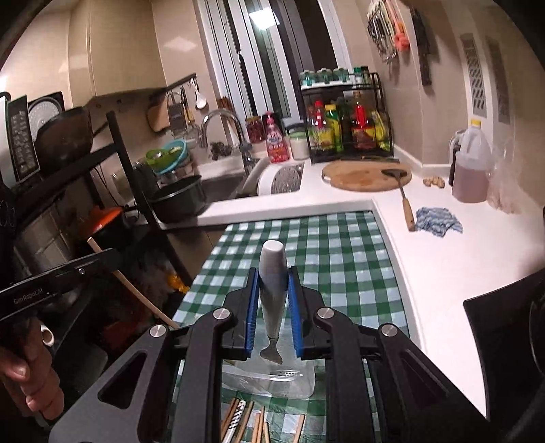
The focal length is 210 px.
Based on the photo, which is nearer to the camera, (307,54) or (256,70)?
(307,54)

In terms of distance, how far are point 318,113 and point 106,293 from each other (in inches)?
46.03

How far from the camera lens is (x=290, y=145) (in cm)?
103.7

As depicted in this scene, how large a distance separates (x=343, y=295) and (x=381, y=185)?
39.5 centimetres

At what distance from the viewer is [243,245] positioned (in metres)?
0.603

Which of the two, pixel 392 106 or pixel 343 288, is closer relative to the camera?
pixel 343 288

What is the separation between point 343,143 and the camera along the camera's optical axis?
916mm

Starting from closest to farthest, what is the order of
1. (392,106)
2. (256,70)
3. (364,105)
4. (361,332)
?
(361,332)
(392,106)
(364,105)
(256,70)

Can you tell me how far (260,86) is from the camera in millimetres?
1041

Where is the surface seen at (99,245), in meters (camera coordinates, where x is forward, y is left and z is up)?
(0.563, 0.625, -0.083)

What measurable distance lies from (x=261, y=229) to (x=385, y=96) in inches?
32.89

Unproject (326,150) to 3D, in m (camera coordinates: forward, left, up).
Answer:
(0.919, -0.250, 0.331)

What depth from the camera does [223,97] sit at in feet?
3.535

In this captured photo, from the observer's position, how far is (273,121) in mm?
1005

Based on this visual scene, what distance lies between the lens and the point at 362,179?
647mm

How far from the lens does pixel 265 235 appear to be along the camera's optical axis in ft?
2.036

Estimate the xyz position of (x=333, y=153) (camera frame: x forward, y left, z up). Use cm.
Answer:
(92.7, -28.7, 32.1)

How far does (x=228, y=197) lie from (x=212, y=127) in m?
0.531

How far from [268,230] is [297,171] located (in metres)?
0.338

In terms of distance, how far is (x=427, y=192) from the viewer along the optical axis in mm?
524

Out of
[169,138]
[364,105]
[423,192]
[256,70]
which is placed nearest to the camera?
[423,192]

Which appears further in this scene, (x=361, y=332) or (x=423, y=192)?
(x=423, y=192)

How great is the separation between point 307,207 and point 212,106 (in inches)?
34.54
